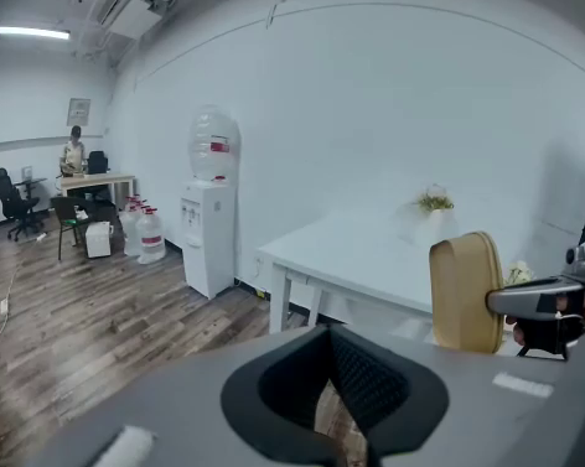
What's the camera's distance to the container near (466, 291)?
Answer: 14.9 cm
Is the gap between the camera and the spot at pixel (424, 139) smaller than 180 cm?
Answer: yes
Please give distance of the spot at pixel (247, 309) from the container near (466, 291).
Answer: 141.2 cm
I'm trying to figure out if the spot at pixel (247, 309) or the spot at pixel (341, 136) is closer to the camera. Which?
Answer: the spot at pixel (341, 136)
Does the spot at pixel (190, 307) lie farther from the camera than the spot at pixel (488, 223)?
Answer: yes
Roughly how far is the spot at pixel (341, 136) from the spot at pixel (190, 307) in the actual scene?
Answer: 151.8 cm
